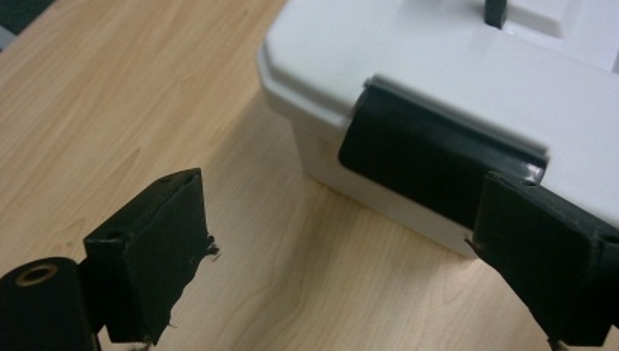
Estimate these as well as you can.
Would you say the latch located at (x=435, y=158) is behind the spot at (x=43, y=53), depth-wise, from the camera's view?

No.

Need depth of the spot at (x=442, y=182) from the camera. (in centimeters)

11.7

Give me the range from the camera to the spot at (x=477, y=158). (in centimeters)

11.4

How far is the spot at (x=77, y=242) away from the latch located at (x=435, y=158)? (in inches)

11.0

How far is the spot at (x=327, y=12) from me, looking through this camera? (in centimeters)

15.0

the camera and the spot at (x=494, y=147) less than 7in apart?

Yes.

